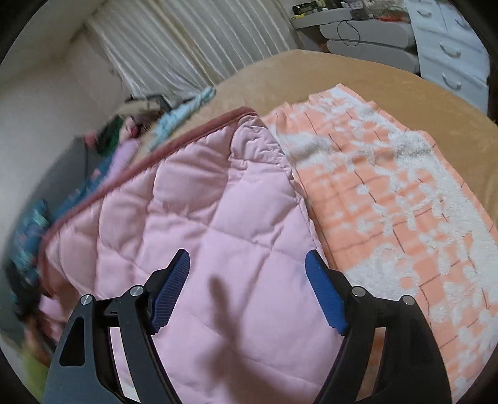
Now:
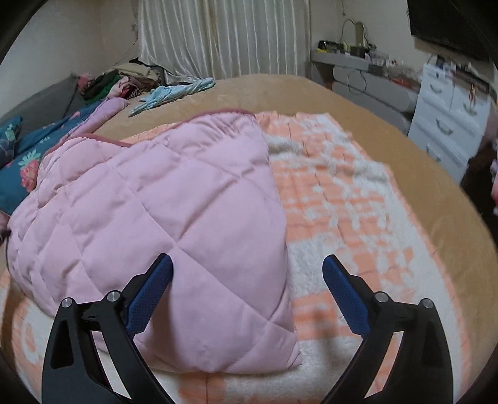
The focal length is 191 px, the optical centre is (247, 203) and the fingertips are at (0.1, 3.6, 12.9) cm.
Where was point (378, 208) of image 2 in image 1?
[429, 191]
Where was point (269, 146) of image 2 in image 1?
[293, 152]
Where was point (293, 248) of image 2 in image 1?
[351, 275]
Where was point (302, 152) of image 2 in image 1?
[332, 147]
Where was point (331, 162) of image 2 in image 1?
[366, 149]
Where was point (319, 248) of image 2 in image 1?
[378, 267]
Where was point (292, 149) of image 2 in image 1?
[321, 147]
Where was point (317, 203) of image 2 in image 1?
[367, 208]
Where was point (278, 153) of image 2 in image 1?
[308, 157]
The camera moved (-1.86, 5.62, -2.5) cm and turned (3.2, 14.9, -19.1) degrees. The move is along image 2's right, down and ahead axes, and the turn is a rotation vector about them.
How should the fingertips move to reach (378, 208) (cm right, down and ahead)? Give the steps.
In image 1: (429, 191)
Lens distortion: too large to triangulate
Estimated depth ≈ 23.0 cm
Right of the camera ≈ 18.9 cm
Down from the camera ≈ 0.7 cm
From the fingertips = (right, down, depth) − fingertips = (18.9, 0.7, 23.0) − (0.1, 3.6, 12.9) = (18.8, -2.9, 10.1) cm
If I closed now, would that point be between the fingertips? no
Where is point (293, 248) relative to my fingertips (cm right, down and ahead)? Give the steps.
In image 1: (351, 275)
Lens distortion: too large to triangulate
Estimated depth ≈ 20.0 cm
Right of the camera ≈ 5.0 cm
Down from the camera ≈ 4.8 cm
From the fingertips = (right, down, depth) − fingertips = (5.0, 4.8, 20.0) − (0.1, 3.6, 12.9) = (4.9, 1.2, 7.1) cm
If I closed now, would that point be between the fingertips? no
